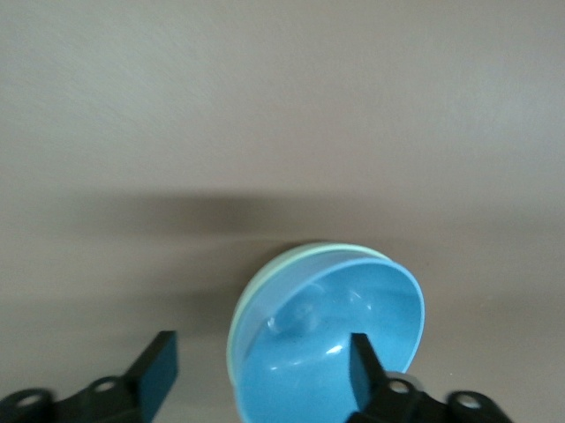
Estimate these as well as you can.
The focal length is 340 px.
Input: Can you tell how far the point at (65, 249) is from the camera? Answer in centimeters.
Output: 22 cm.
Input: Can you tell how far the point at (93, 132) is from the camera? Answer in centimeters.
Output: 21 cm.
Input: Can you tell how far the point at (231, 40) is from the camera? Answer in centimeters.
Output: 22 cm.
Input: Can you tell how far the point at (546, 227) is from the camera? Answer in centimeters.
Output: 32 cm.
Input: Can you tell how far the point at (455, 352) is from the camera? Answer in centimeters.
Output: 33 cm.
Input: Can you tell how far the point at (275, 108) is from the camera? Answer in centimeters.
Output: 23 cm.
